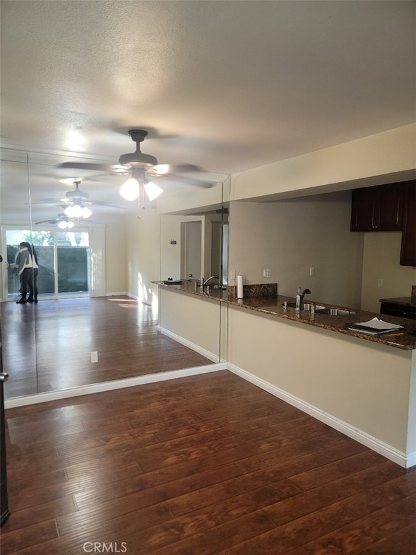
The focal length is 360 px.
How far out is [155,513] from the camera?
2.01 m

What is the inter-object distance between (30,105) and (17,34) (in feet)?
2.67

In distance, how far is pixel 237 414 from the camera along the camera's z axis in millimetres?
3219

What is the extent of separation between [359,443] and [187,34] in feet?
9.56

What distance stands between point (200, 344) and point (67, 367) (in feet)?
5.33

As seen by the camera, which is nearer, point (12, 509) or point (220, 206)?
point (12, 509)

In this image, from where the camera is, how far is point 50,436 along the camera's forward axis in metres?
2.81

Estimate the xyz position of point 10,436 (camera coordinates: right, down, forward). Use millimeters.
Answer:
(-1554, 1250, 2789)

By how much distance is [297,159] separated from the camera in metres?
3.31

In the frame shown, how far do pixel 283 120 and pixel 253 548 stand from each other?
2502 millimetres

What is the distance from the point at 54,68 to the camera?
67.7 inches

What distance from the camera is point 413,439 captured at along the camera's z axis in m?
2.49

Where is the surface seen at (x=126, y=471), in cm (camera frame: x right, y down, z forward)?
(-55, 130, 238)

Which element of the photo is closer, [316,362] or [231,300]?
[316,362]

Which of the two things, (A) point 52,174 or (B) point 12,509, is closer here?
(B) point 12,509

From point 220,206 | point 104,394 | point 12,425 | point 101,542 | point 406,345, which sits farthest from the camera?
point 220,206

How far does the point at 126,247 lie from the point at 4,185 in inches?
82.6

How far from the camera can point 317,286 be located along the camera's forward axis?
15.7 feet

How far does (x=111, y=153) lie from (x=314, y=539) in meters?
3.32

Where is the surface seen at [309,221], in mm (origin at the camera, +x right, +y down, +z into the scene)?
(1320, -725, 4609)

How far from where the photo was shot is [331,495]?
2.18m

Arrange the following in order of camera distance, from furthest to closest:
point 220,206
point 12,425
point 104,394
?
point 220,206
point 104,394
point 12,425

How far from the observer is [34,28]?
4.61 ft
